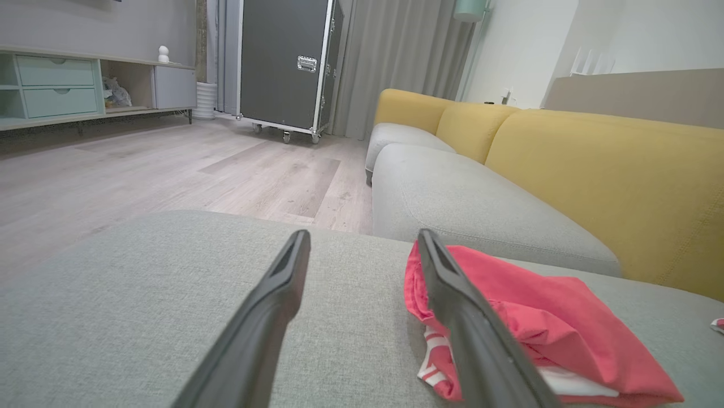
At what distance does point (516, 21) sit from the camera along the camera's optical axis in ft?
7.03

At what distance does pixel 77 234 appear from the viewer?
0.81 metres

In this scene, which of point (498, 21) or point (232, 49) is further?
point (232, 49)

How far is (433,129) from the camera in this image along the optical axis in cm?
267.5

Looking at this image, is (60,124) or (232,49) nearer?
(60,124)

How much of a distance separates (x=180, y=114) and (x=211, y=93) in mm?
381

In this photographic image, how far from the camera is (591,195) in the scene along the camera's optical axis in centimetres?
83.0

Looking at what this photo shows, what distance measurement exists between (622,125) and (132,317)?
3.956ft

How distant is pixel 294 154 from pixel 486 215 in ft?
5.98

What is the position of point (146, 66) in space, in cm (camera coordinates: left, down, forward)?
(155.3, -108.5, 192.8)

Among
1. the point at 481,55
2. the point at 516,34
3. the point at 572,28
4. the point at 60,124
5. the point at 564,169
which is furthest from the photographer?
the point at 481,55

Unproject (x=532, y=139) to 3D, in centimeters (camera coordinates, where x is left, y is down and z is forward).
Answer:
(-75.2, -33.7, 120.4)

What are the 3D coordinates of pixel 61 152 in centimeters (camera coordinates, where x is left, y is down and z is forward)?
(160.0, -34.2, 139.4)

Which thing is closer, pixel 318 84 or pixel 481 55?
pixel 318 84

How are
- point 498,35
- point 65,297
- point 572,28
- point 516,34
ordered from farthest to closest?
1. point 498,35
2. point 516,34
3. point 572,28
4. point 65,297

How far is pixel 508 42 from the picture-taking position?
7.303ft

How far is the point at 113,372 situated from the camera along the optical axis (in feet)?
0.56

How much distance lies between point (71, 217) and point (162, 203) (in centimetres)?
28.4

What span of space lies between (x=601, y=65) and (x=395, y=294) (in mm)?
2025

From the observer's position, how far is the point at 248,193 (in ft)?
4.53

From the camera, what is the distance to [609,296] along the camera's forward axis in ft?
1.23

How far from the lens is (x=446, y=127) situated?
237.5 centimetres

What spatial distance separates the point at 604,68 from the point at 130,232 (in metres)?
2.21
